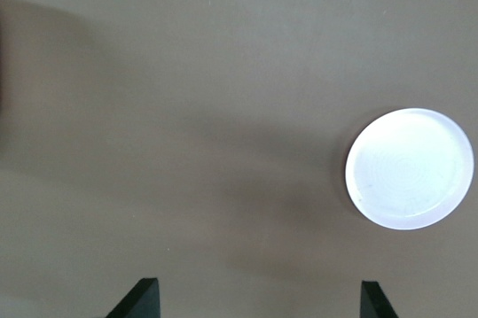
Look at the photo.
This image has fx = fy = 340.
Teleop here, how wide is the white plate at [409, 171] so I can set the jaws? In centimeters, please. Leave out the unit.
19
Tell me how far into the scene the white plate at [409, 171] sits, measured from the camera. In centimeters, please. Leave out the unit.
52
